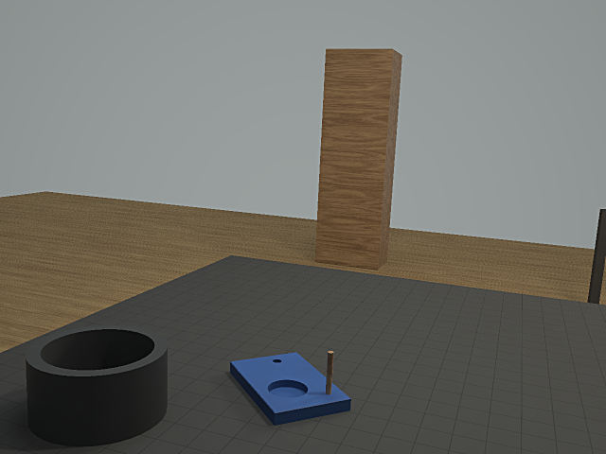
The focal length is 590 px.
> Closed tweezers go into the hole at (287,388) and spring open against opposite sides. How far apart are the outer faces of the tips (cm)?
3
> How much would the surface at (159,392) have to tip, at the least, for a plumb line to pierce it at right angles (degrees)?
90
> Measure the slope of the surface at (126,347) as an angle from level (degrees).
90
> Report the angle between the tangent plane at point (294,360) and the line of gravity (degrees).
90
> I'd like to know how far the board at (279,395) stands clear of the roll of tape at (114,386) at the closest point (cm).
6
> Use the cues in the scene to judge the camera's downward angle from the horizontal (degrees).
10
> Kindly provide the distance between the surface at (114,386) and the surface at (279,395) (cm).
13
